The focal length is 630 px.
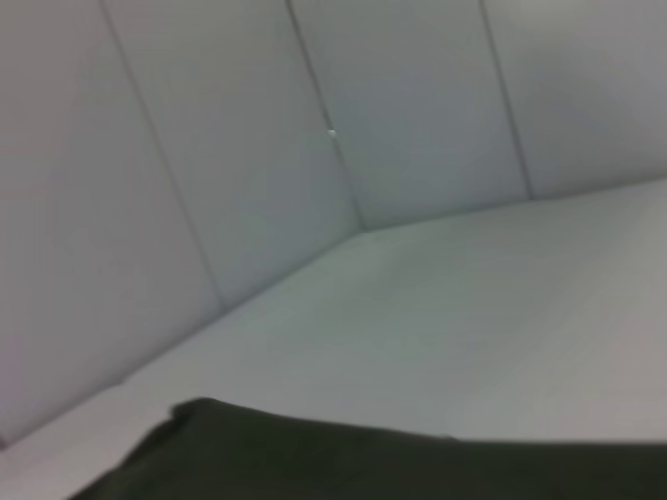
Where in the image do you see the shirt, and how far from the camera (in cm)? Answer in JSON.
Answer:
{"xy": [396, 463], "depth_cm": 45.1}

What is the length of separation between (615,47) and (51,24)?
79.0cm

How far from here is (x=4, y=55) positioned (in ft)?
2.806

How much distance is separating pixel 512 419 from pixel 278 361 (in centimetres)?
35.1

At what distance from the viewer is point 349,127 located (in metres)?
1.238

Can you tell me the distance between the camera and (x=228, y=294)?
1079mm

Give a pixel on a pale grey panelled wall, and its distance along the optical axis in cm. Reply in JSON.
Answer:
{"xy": [262, 125], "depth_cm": 116.1}

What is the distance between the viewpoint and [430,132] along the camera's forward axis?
1.124m

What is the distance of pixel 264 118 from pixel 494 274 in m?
0.581

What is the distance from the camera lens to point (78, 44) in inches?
36.65

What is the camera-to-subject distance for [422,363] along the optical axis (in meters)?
0.601

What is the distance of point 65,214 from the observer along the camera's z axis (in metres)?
0.895

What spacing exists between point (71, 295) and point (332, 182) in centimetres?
56.9

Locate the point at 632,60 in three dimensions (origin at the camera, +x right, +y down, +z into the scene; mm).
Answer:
(400, -263, 872)

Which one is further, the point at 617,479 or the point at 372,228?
the point at 372,228

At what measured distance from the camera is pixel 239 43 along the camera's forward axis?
1138mm

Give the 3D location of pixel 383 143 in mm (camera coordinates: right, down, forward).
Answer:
(82, -209, 1202)

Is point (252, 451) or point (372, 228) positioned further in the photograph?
point (372, 228)

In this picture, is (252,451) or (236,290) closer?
(252,451)
